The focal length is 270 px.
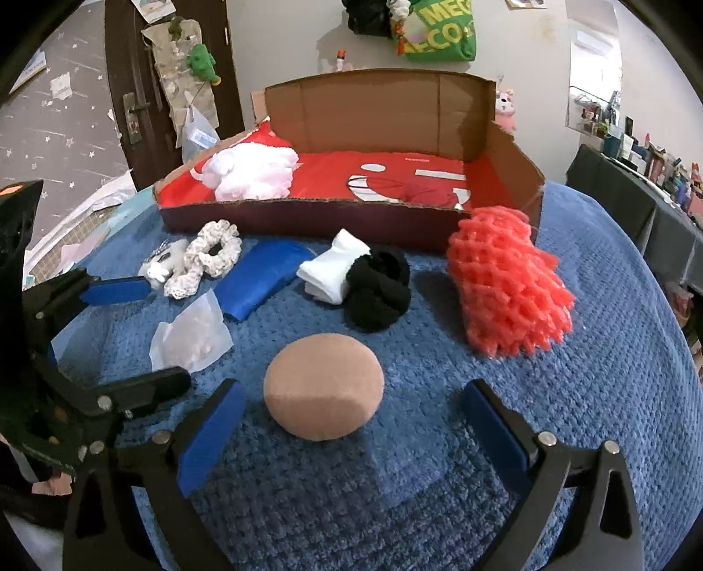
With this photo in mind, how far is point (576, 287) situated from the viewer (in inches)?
5.98

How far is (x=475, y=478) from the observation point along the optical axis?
0.277 ft

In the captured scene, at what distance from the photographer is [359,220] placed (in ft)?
0.570

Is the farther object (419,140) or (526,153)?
(526,153)

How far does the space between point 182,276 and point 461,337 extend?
0.190 metres

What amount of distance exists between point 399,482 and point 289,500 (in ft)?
0.146

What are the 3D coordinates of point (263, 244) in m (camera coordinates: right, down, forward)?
(-0.069, -0.047, 0.199)

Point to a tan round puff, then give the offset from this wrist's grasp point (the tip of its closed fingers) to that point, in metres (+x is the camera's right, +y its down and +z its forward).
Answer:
(324, 385), offset (-0.013, -0.002, -0.018)

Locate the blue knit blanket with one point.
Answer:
[571, 439]

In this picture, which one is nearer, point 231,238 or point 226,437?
point 226,437

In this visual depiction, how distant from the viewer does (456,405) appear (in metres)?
0.109

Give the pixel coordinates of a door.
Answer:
[131, 101]

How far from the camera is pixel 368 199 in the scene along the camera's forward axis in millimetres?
247

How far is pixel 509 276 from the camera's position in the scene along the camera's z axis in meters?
0.102

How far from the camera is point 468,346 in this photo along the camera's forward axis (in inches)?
5.11

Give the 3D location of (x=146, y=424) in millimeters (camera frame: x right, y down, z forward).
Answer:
(-114, 66, 106)

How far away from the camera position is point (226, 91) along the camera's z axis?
104.7 cm

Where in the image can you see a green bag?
[439,31]

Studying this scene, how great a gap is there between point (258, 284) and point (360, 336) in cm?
7.4

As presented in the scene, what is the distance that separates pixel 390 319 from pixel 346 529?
0.100 m

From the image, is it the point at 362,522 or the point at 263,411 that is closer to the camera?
the point at 362,522
